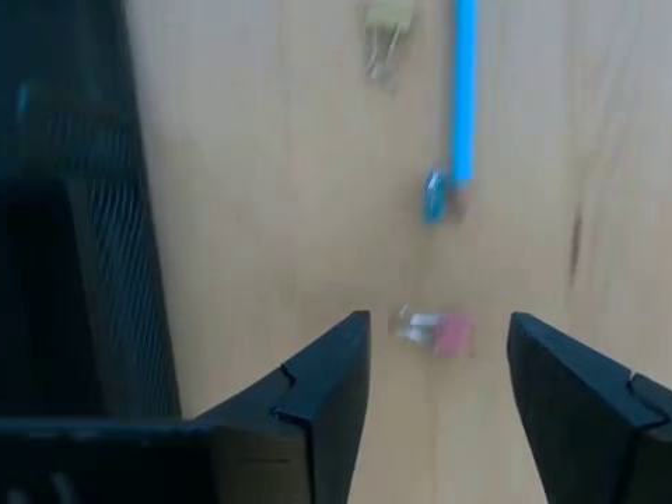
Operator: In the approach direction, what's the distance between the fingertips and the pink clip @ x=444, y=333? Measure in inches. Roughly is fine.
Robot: ~2 in
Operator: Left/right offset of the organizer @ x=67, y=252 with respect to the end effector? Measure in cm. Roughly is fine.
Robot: 10 cm left
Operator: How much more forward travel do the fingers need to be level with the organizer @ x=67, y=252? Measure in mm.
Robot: ~20 mm
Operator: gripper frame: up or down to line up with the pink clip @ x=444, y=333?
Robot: down
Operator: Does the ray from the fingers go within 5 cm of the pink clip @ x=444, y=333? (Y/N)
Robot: Y
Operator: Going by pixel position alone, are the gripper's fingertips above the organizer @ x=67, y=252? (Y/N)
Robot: N
